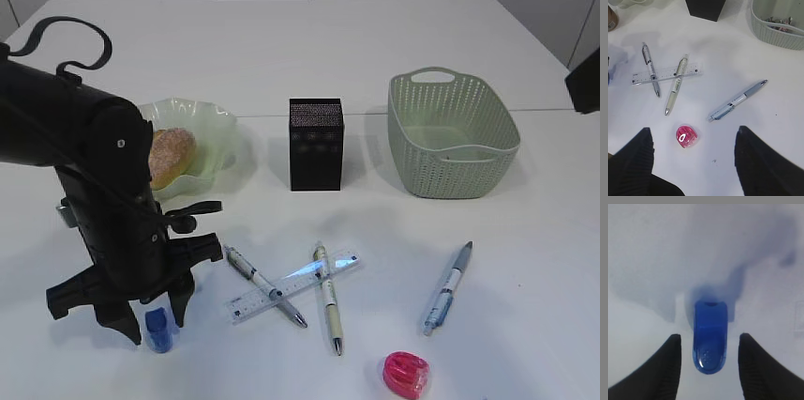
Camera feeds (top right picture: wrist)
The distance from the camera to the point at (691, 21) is 48.8 cm.
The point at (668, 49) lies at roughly 47.9 cm from the camera.
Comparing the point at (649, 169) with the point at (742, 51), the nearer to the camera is the point at (649, 169).
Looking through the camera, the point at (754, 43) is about 45.1 cm away.
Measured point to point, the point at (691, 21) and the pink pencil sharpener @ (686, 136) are 27.9 cm apart.
